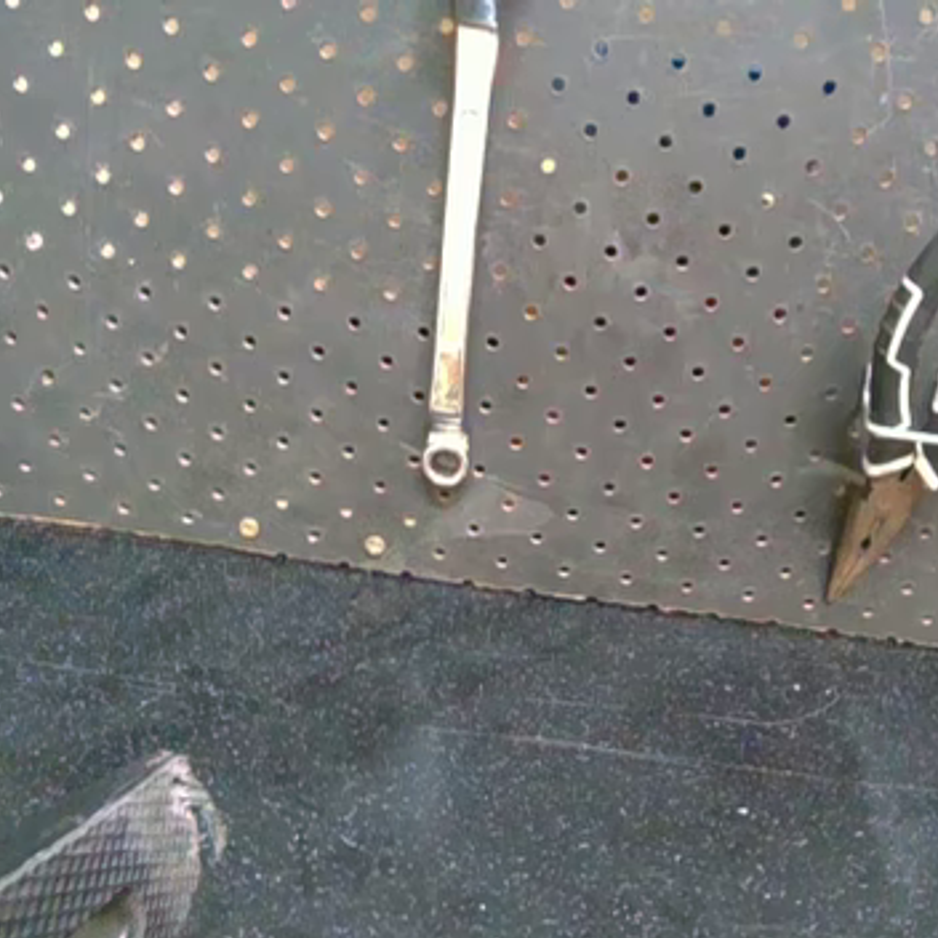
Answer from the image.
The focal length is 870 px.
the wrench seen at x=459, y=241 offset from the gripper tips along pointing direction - 235 mm.
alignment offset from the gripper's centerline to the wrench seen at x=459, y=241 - Left 63 mm, up 14 mm.
